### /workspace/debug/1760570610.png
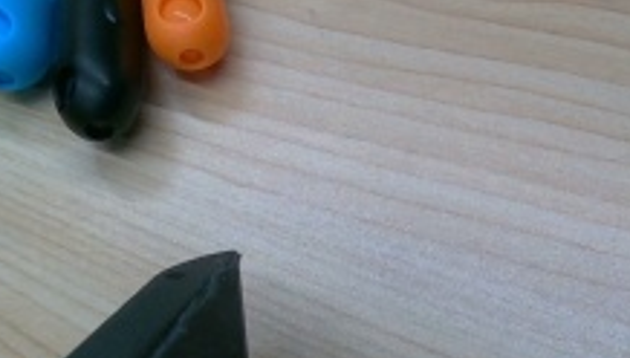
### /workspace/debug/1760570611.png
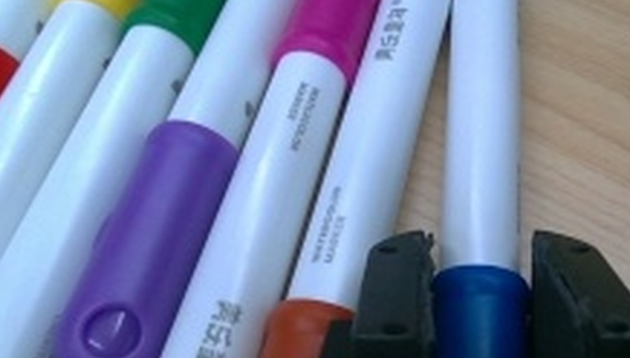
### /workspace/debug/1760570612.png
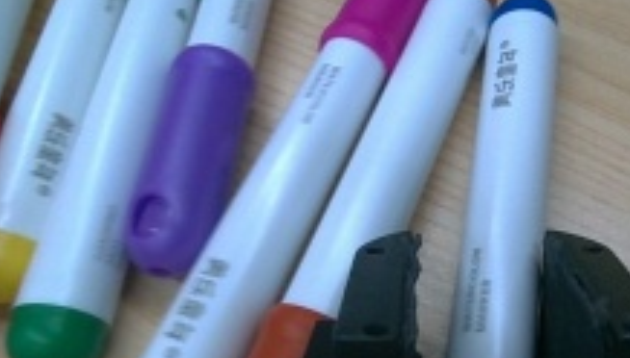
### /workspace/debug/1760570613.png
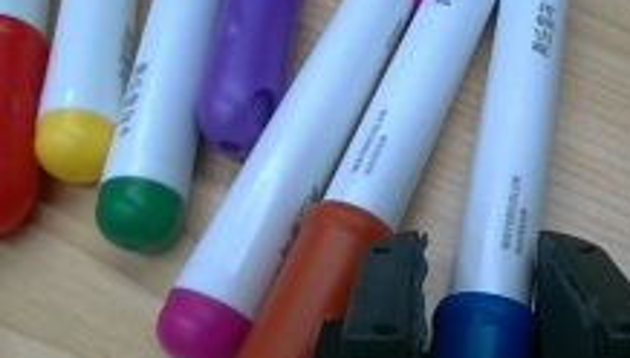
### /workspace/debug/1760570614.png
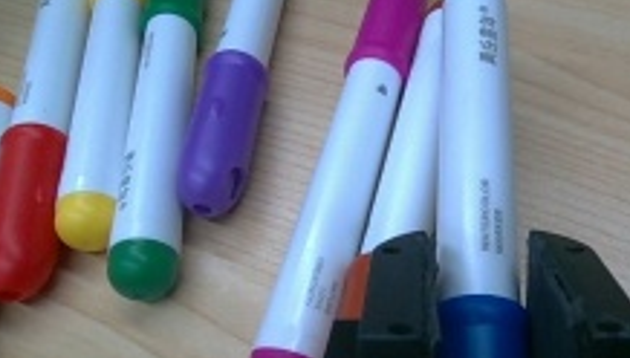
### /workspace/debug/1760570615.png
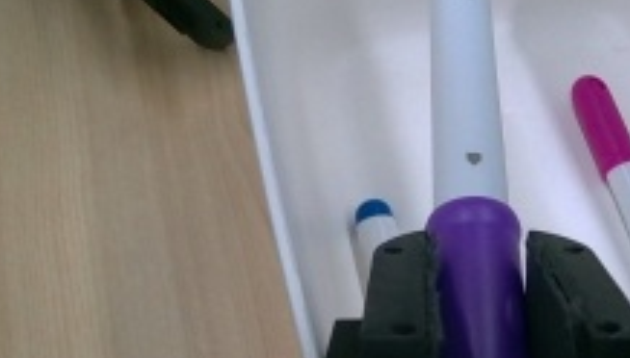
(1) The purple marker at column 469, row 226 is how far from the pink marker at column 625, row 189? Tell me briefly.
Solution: Roughly 5.8 inches.
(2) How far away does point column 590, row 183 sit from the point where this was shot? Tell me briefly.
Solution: Its depth is about 9.8 inches.
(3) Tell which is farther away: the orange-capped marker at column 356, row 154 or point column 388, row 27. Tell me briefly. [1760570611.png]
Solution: My answer is point column 388, row 27.
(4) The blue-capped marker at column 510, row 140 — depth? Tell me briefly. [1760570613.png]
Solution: I'd estimate 3.9 inches.
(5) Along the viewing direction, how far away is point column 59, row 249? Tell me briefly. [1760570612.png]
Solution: Approximately 4.6 inches.
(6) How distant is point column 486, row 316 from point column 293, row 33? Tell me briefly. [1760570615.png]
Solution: roughly 6.9 inches
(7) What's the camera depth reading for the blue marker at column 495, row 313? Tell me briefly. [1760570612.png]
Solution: 3.3 inches.
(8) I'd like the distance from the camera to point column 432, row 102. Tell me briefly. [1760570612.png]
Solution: Depth: 4.9 inches.
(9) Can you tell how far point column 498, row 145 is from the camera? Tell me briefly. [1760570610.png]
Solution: 4.8 inches.
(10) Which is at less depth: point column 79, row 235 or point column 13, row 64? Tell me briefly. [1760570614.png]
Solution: Point column 79, row 235.
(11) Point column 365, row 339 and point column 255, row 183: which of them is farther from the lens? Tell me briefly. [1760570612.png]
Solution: I'd go with point column 255, row 183.
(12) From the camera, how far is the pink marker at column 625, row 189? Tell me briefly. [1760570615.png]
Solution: I'd estimate 9.0 inches.
